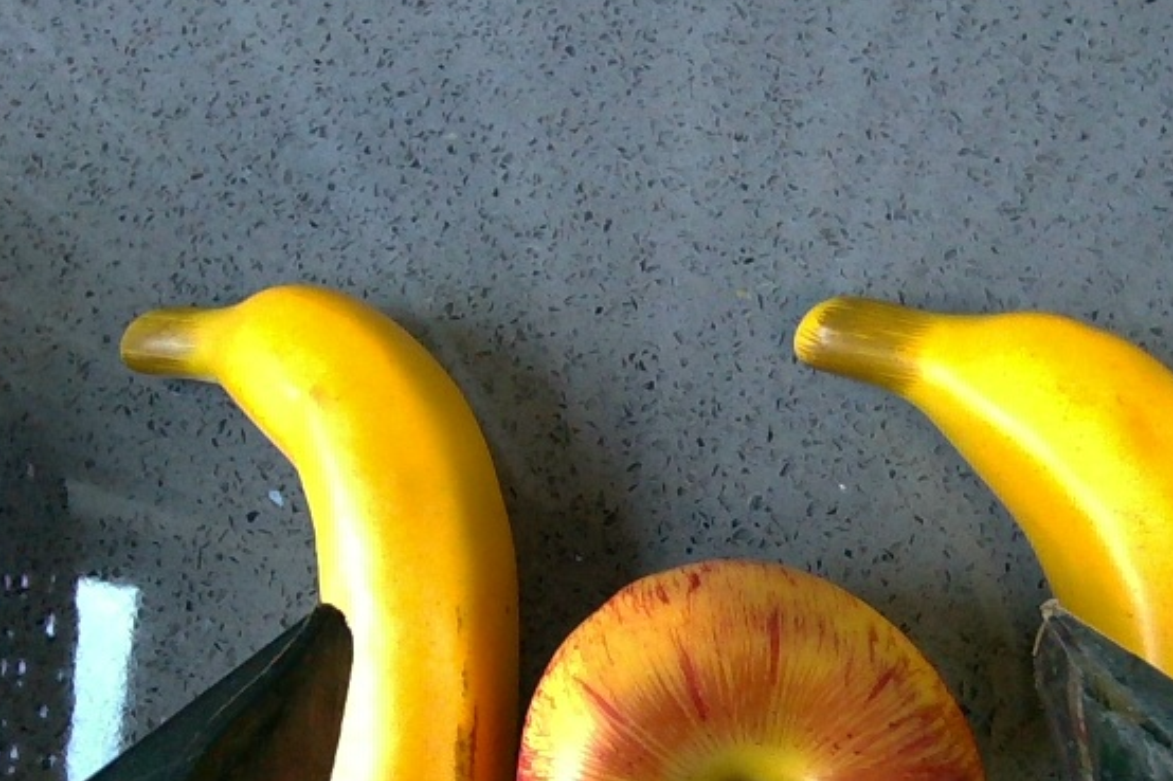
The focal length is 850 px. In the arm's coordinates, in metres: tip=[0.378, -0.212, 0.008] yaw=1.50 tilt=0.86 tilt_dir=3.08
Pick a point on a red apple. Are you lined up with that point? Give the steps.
Red apple: at (752, 763)
Spot straight below the gripper: (669, 651)
Offset right in the image ≈ 0.011 m
Offset up in the image ≈ -0.014 m
Image right, in the arm's axes = (cos(yaw), sin(yaw)) = (cos(1.50), sin(1.50)) = (0.071, 0.997)
Image up, in the arm's axes = (-sin(yaw), cos(yaw)) = (-0.997, 0.071)
Move = offset right × image right + offset up × image up = 0.011 × (0.071, 0.997) + (-0.014) × (-0.997, 0.071) = (0.015, 0.010) m
New position = tip + move = (0.378, -0.212) + (0.015, 0.010) = (0.393, -0.202) m
Length of the move = √(0.015² + 0.010²) = 0.018 m
Lined up (within 0.02 m)? 0.018 < 0.02, so yes
